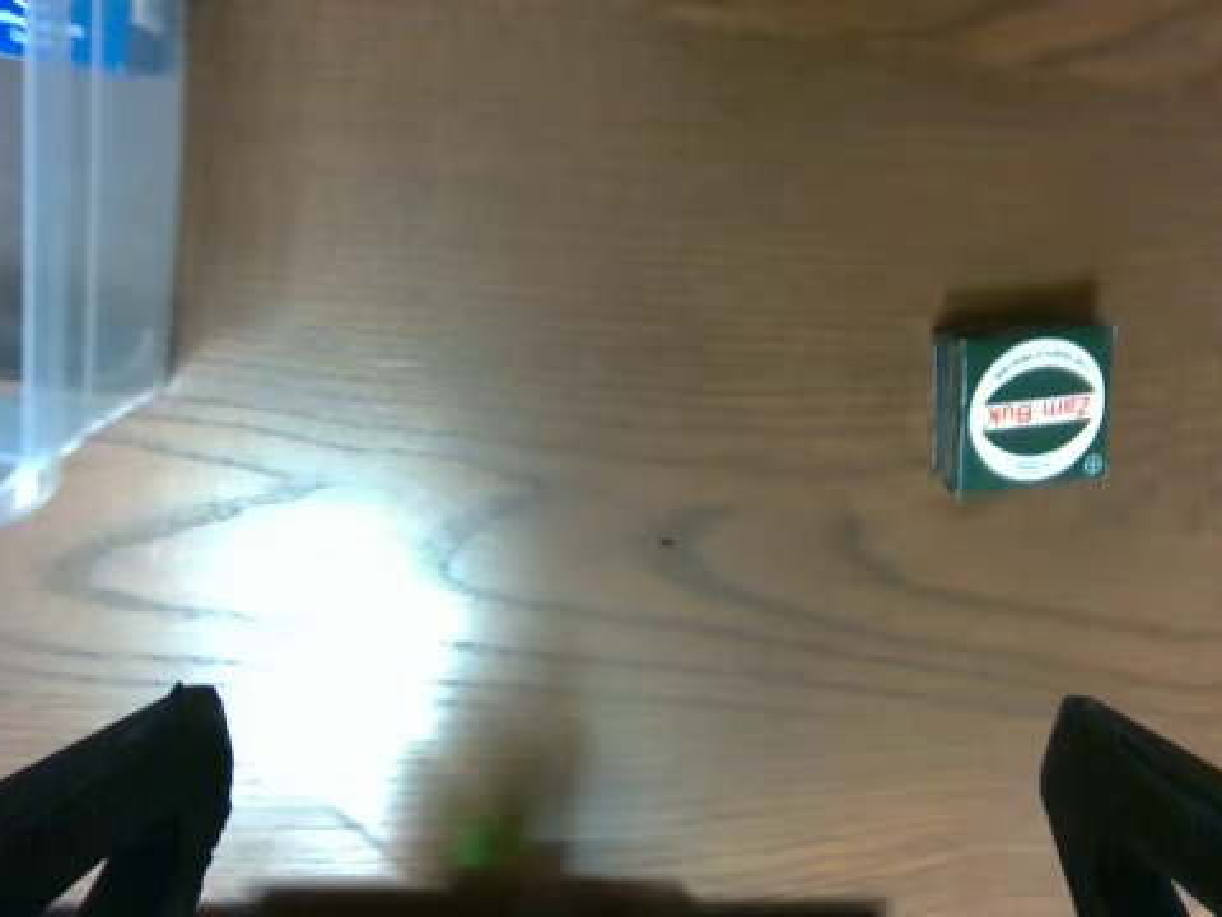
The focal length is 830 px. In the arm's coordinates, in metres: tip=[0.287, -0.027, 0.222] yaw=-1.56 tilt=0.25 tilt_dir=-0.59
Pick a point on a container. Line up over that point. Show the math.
Container: pixel (6, 100)
Going straight down, the gripper lands at: (551, 411)
Gap right in the picture ≈ -0.181 m
Gap up in the picture ≈ 0.110 m
Picture right, in the arm's axes = (cos(yaw), sin(yaw)) = (cos(-1.56), sin(-1.56)) = (0.011, -1.000)
Picture up, in the arm's axes = (-sin(yaw), cos(yaw)) = (1.000, 0.011)
Move = gap right × picture right + gap up × picture up = -0.181 × (0.011, -1.000) + 0.110 × (1.000, 0.011) = (0.108, 0.182) m
New position = tip + move = (0.287, -0.027) + (0.108, 0.182) = (0.395, 0.155) m
Distance to move = √(0.108² + 0.182²) = 0.212 m
Lined up before moving (within 0.02 m)? 0.212 ≥ 0.02, so no
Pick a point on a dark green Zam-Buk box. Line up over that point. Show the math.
Dark green Zam-Buk box: pixel (1024, 378)
Going straight down, the gripper lands at: (551, 411)
Gap right in the picture ≈ 0.179 m
Gap up in the picture ≈ 0.015 m
Picture right, in the arm's axes = (cos(yaw), sin(yaw)) = (cos(-1.56), sin(-1.56)) = (0.011, -1.000)
Picture up, in the arm's axes = (-sin(yaw), cos(yaw)) = (1.000, 0.011)
Move = gap right × picture right + gap up × picture up = 0.179 × (0.011, -1.000) + 0.015 × (1.000, 0.011) = (0.017, -0.179) m
New position = tip + move = (0.287, -0.027) + (0.017, -0.179) = (0.304, -0.206) m
Distance to move = √(0.017² + (-0.179)²) = 0.180 m
Lined up before moving (within 0.02 m)? 0.180 ≥ 0.02, so no
